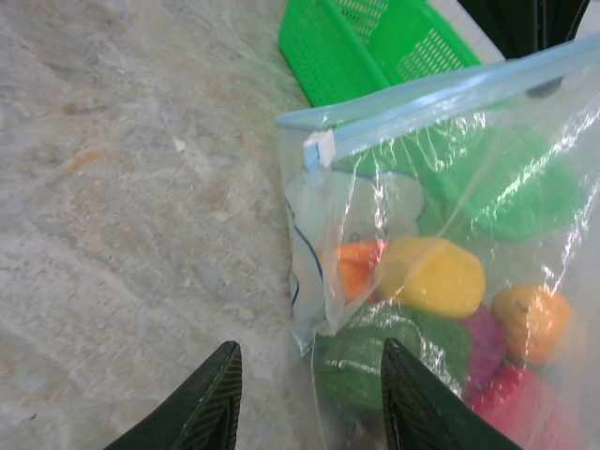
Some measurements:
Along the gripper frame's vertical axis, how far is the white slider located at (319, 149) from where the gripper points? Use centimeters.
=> up: 4
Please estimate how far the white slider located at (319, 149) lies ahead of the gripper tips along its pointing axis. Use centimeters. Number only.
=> 6
